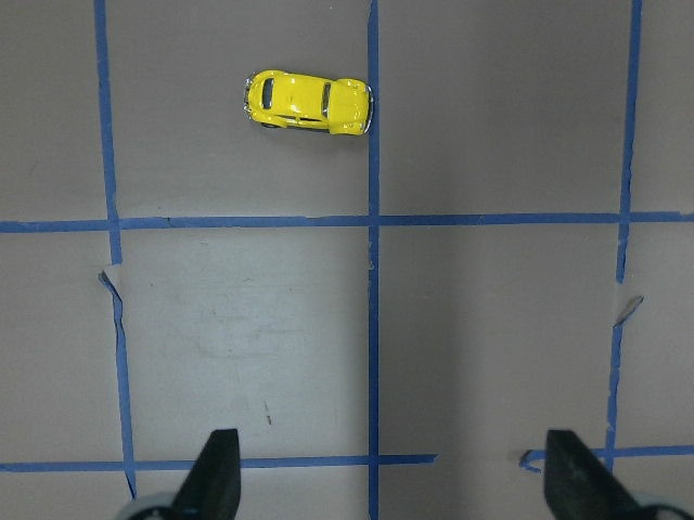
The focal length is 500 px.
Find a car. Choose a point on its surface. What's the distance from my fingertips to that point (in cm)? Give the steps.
Where the fingertips would meet: at (388, 442), depth ≈ 16.0 cm
Car: at (280, 100), depth ≈ 42.7 cm
Forward = object depth - fingertip depth = 42.7 - 16.0 = 26.7 cm
Right of the fingertips ≈ -7.2 cm
Down from the fingertips ≈ -19.5 cm
Total distance = √(forward² + right² + down²) = √(26.7² + (-7.2)² + (-19.5)²) = 33.8 cm
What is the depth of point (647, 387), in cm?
50.7
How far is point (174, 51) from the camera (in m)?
0.45
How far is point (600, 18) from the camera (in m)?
0.46
